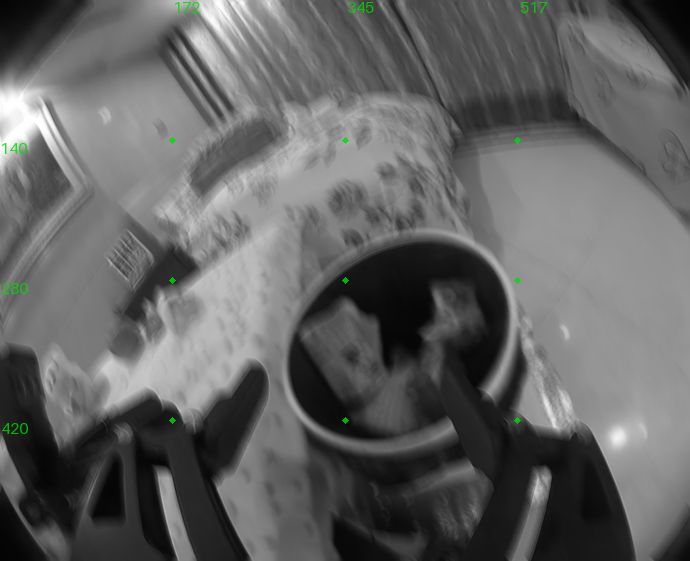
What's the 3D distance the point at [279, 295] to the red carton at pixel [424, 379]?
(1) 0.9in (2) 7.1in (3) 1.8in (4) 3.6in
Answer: (2)
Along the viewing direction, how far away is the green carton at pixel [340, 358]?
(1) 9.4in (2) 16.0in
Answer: (1)
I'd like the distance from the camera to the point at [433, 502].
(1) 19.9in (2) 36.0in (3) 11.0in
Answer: (3)
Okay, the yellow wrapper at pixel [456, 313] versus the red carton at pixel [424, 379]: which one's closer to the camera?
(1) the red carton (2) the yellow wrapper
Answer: (1)
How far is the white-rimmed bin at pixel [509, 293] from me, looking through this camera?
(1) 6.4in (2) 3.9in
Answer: (1)
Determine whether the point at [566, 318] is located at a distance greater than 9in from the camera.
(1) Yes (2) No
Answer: (1)
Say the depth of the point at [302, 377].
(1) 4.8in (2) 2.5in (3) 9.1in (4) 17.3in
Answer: (3)
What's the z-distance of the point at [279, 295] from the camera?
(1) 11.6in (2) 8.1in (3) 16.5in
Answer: (1)
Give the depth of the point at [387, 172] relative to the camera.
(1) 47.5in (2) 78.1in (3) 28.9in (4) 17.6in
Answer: (3)
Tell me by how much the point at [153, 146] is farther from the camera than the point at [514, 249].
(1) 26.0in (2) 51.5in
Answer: (1)
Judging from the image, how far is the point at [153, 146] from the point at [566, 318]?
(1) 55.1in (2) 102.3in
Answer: (2)
